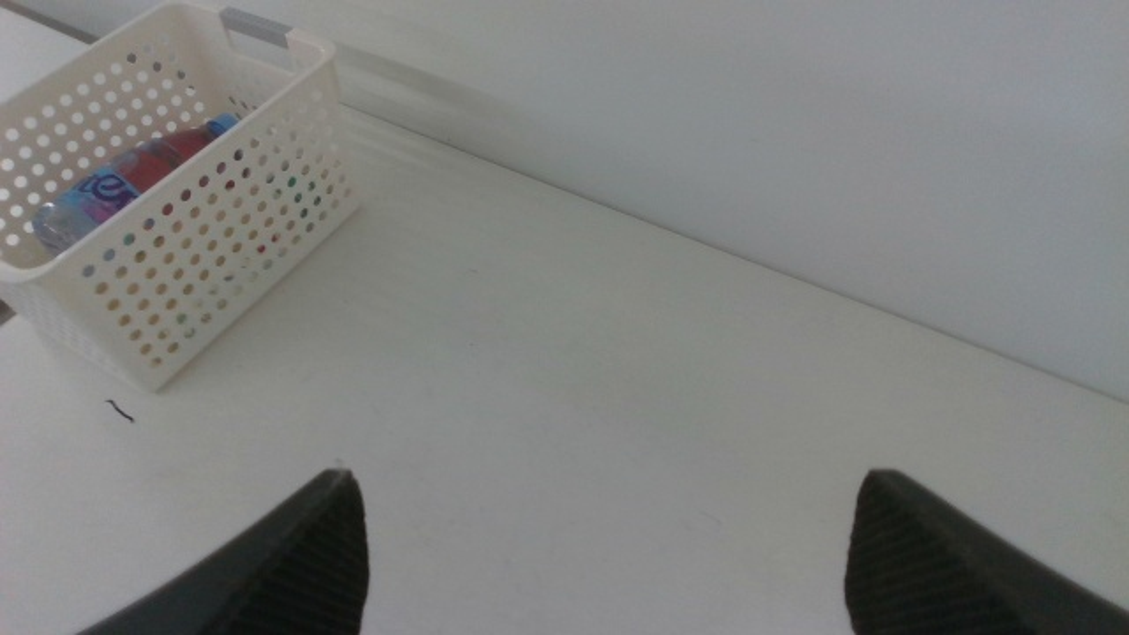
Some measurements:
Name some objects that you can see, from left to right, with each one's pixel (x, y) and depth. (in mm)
- plastic bottle: [64, 221], 574 mm
- white plastic basket: [149, 290], 523 mm

